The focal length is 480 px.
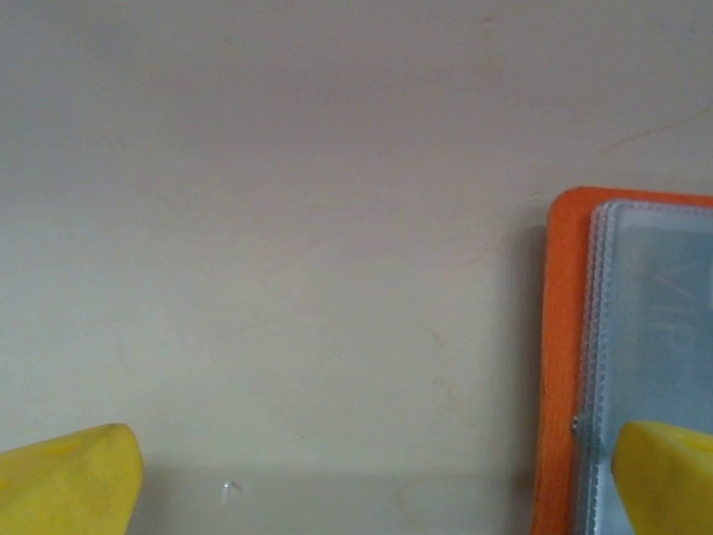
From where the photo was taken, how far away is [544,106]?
0.382 feet

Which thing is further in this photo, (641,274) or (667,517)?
(641,274)

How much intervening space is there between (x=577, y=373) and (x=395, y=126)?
0.235 ft

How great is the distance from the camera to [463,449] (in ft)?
0.37

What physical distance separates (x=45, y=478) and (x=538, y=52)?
0.13 meters

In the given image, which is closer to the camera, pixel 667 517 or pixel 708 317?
pixel 667 517

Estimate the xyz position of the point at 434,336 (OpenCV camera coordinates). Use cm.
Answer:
(1.9, 1.7, 11.4)

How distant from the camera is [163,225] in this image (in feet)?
0.38

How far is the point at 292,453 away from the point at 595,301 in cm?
7.8

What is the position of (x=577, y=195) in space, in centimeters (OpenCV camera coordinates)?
(5.2, -1.7, 10.9)

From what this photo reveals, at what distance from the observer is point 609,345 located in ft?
0.34

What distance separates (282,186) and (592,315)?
0.08 meters

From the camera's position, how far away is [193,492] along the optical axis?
11.3 cm

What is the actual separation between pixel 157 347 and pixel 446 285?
71mm

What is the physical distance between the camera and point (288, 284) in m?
0.12

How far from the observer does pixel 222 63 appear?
118mm

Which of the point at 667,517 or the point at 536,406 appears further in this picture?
the point at 536,406

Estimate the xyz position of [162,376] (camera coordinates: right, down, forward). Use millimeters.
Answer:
(-47, 26, 114)

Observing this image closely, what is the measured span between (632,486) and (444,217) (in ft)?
0.22

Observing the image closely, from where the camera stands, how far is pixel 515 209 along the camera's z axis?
4.54 inches

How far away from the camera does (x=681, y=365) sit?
0.334ft
